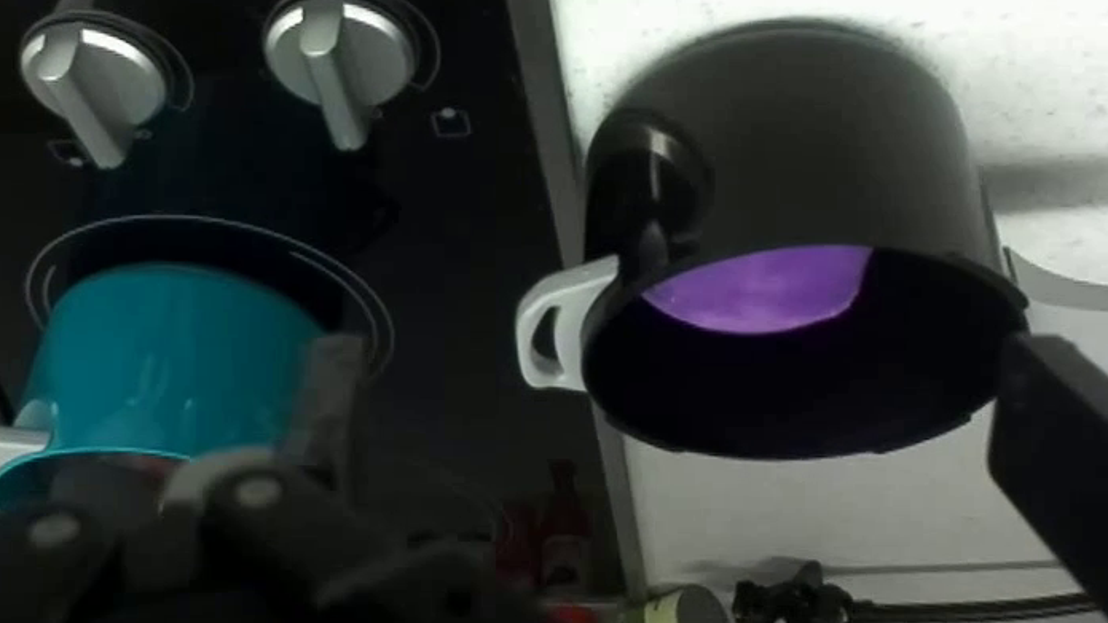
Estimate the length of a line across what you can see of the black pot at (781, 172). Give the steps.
Actual size ≈ 12.9 cm
Opposite edges: (713, 453), (890, 45)
Apparent size = √((890 − 713)² + (453 − 45)²) = 445 px
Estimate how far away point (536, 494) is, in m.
0.590
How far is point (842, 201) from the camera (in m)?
0.269
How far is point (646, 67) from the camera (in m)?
0.341
